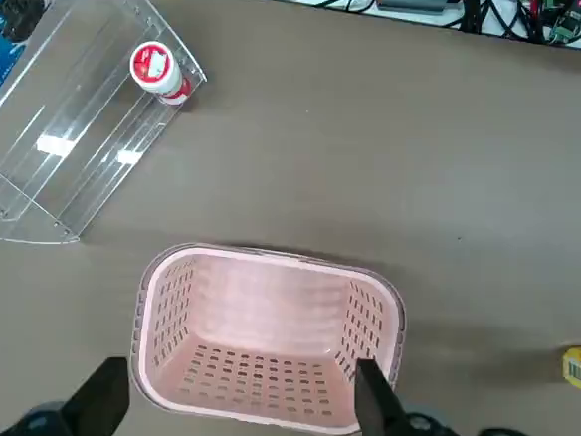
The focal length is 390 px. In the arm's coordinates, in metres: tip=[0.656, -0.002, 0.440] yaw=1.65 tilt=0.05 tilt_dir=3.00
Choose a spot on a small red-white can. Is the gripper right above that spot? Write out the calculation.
Small red-white can: pixel (155, 69)
Spot straight below the gripper: (260, 249)
Error right in the image ≈ -0.122 m
Error up in the image ≈ 0.229 m
Image right, in the arm's axes = (cos(yaw), sin(yaw)) = (cos(1.65), sin(1.65)) = (-0.079, 0.997)
Image up, in the arm's axes = (-sin(yaw), cos(yaw)) = (-0.997, -0.079)
Move = error right × image right + error up × image up = -0.122 × (-0.079, 0.997) + 0.229 × (-0.997, -0.079) = (-0.219, -0.140) m
Target = tip + move = (0.656, -0.002) + (-0.219, -0.140) = (0.437, -0.142) m
Length of the move = √((-0.219)² + (-0.140)²) = 0.260 m
Lined up (within 0.02 m)? 0.260 ≥ 0.02, so no
